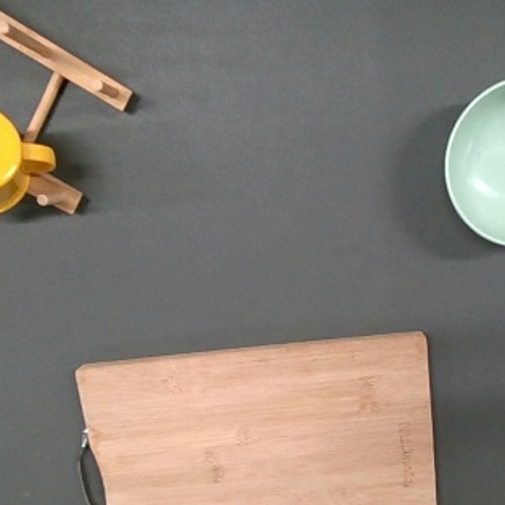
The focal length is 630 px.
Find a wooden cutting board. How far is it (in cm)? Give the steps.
Location: (279, 459)
Endpoints: (104, 476), (432, 445)
Size in the image = √((432 − 104)² + (476 − 445)²) = 329 px
Physical size ≈ 32.0 cm
Distance from the camera = focal length × physical size ÷ size in the image = 630 × 32.0 ÷ 329 = 61.3 cm
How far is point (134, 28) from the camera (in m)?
0.52
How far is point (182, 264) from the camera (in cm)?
57.0
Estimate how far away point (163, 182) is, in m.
0.55
